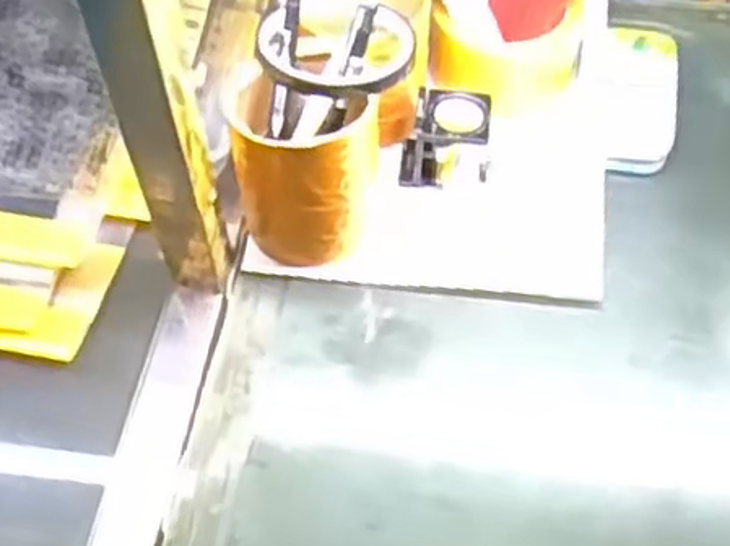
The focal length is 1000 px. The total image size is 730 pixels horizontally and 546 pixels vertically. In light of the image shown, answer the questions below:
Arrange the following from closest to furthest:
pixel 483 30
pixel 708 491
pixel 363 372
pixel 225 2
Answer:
pixel 708 491
pixel 363 372
pixel 483 30
pixel 225 2

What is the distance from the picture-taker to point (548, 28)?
64.8 centimetres

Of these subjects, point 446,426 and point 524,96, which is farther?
point 524,96

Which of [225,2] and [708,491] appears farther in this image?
[225,2]

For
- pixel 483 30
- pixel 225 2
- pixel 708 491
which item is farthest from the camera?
pixel 225 2

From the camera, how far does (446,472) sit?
0.521 meters

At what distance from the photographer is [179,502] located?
514 mm

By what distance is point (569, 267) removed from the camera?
59.6cm

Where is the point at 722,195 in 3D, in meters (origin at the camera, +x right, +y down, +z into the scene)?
(0.226, -0.048, 0.625)

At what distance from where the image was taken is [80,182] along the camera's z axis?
62.5 cm

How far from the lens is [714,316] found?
1.917ft

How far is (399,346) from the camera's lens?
567mm

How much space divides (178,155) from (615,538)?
291mm

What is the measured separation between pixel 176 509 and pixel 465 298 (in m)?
0.203

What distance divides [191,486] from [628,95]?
0.379 metres

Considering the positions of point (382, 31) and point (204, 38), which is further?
point (204, 38)

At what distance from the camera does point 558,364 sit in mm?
553

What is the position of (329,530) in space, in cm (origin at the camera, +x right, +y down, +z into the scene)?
(-1.8, 13.2, 50.3)

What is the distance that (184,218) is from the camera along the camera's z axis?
529 mm

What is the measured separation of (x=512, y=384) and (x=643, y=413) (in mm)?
72

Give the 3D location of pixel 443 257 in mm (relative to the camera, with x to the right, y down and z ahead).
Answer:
(47, -9, 602)

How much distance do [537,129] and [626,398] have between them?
0.671 feet

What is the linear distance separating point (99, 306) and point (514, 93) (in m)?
0.294
